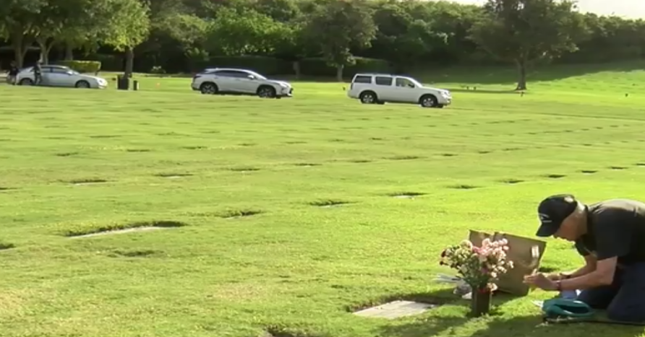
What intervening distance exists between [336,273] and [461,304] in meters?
1.26

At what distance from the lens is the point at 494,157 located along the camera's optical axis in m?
21.6

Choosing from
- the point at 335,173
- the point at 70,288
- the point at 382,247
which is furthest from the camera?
the point at 335,173

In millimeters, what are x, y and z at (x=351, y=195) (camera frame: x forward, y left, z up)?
(13694, -397, -362)

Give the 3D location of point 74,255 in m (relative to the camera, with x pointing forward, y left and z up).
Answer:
(8.64, 2.11, -0.74)

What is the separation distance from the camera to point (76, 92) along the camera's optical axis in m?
40.9

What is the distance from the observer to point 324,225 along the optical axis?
422 inches

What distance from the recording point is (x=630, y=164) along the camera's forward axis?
21.4 metres

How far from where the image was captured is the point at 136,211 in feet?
37.2

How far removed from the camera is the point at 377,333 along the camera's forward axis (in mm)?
6246

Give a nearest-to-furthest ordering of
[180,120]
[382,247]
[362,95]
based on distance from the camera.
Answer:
[382,247]
[180,120]
[362,95]

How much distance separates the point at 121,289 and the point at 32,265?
4.00 ft

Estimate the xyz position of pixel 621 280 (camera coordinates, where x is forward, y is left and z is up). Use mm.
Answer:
(6813, -2026, -759)

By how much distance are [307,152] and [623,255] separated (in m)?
14.1

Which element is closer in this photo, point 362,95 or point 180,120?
point 180,120

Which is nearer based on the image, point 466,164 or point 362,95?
point 466,164

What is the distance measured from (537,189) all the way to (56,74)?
126 ft

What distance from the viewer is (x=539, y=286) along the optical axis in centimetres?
694

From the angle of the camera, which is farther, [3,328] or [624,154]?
[624,154]

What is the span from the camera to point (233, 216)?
11396 millimetres

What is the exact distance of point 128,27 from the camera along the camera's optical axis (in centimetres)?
6381

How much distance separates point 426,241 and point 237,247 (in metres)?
1.95

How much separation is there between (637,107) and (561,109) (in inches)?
269
